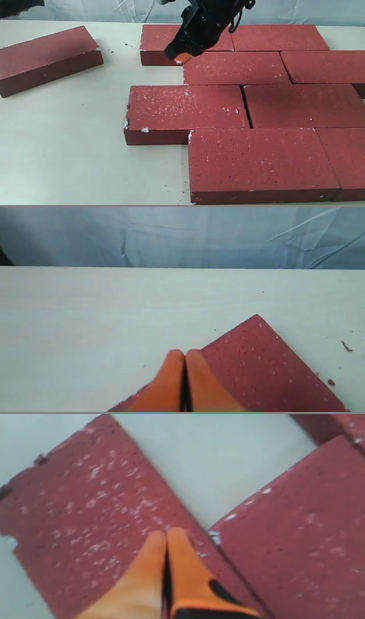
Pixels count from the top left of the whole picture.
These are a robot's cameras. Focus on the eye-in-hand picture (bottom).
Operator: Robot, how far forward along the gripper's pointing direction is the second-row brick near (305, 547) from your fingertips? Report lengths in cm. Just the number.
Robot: 6.4
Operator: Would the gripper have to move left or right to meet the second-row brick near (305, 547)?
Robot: right
